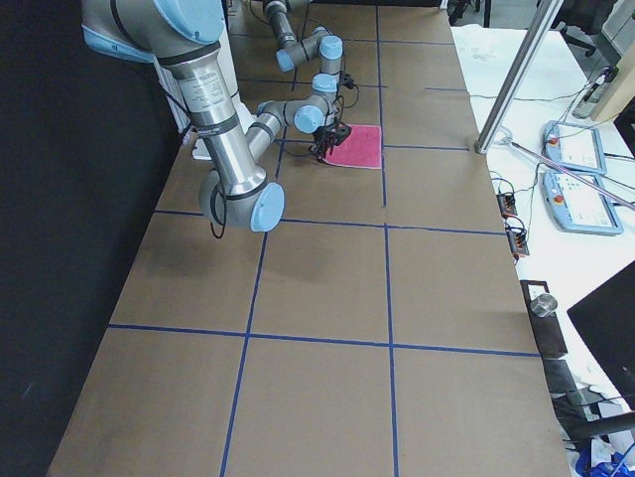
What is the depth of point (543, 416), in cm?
90.3
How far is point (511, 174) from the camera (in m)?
1.515
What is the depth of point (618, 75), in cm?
156.6
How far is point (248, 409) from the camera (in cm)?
91.3
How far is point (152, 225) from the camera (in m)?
1.233
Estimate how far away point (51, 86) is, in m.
0.847
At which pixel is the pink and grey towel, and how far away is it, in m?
(361, 147), 1.448 m
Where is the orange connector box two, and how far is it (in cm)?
(516, 236), 129.0 cm
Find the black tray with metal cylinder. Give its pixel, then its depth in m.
(548, 330), 1.067 m
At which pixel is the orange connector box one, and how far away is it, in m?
(507, 203), 1.374 m
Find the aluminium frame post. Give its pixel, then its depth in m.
(500, 108), 1.264 m
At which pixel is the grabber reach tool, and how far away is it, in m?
(502, 136), 1.631 m
